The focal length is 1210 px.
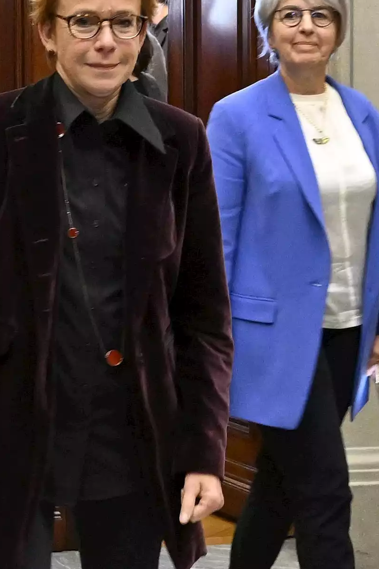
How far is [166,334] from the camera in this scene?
188 centimetres

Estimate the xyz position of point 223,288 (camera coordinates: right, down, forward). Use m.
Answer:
(0.05, 0.01, 1.95)

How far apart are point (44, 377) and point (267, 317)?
1.05 meters

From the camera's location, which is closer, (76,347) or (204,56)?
(76,347)

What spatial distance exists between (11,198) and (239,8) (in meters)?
2.53

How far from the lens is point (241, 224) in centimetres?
276

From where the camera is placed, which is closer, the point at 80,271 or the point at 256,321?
the point at 80,271

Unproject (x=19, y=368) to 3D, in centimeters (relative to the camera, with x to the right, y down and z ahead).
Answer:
(-25, 12, 175)

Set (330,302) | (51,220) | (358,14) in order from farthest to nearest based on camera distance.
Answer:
(358,14) > (330,302) > (51,220)

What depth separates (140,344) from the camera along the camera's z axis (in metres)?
1.81

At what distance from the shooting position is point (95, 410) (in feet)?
5.87

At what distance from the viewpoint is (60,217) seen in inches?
69.1

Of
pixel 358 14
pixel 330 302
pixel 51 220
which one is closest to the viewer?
pixel 51 220

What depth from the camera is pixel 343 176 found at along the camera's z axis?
2.72 meters

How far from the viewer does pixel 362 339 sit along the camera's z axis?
2748 millimetres

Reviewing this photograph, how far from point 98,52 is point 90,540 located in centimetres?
73

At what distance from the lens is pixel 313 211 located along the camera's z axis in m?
2.65

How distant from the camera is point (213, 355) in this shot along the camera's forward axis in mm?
1919

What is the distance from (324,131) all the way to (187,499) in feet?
3.96

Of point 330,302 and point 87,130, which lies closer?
point 87,130

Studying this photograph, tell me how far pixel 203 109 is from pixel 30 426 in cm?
266

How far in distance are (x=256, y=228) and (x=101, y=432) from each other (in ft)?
3.40

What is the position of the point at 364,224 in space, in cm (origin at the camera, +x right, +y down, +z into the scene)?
(40, -14, 276)
